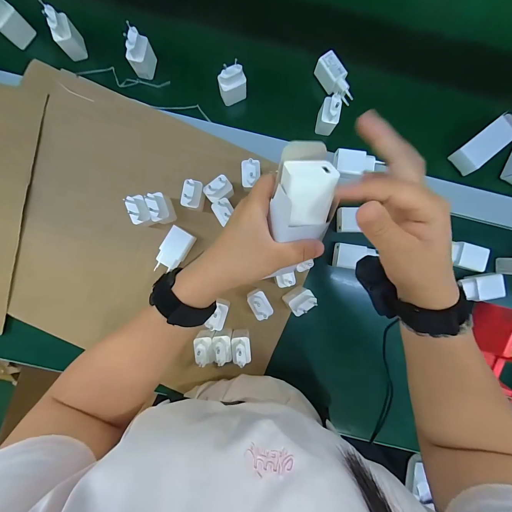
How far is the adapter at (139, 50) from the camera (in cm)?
42.5
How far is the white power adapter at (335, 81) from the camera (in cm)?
44.5
